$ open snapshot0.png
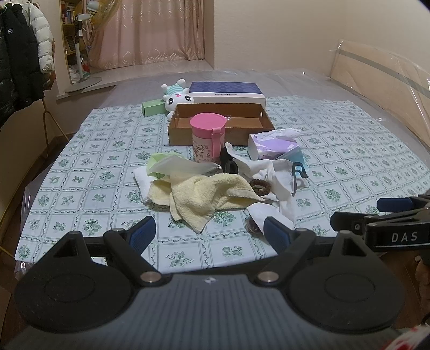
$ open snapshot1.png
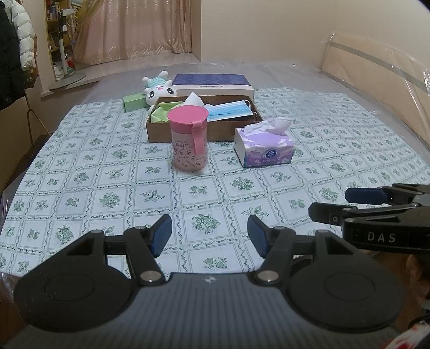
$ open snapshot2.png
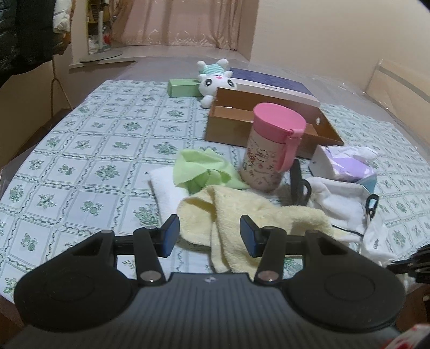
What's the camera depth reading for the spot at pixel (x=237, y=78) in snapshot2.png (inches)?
27.3
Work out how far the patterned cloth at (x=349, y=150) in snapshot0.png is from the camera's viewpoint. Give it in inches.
24.6
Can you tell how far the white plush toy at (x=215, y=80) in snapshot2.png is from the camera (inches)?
23.1
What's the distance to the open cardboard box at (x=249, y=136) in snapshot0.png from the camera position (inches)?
23.1
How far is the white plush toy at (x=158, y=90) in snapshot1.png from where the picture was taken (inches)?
27.9
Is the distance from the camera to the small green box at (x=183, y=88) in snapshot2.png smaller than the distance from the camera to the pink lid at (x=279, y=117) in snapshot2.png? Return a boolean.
False
